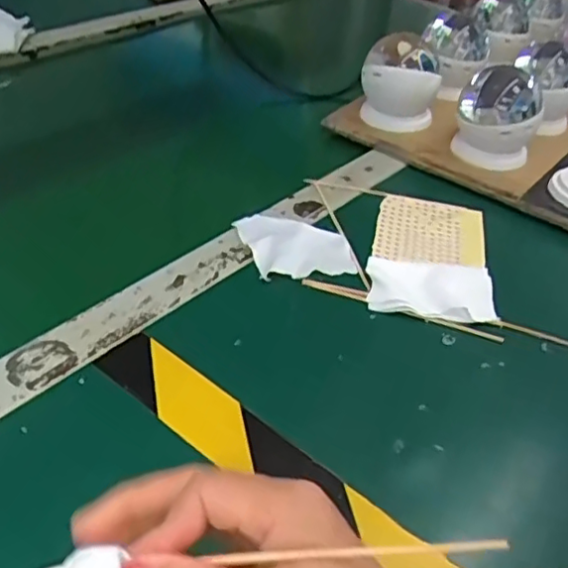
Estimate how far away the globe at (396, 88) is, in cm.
61.7
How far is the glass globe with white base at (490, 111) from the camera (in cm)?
56.7
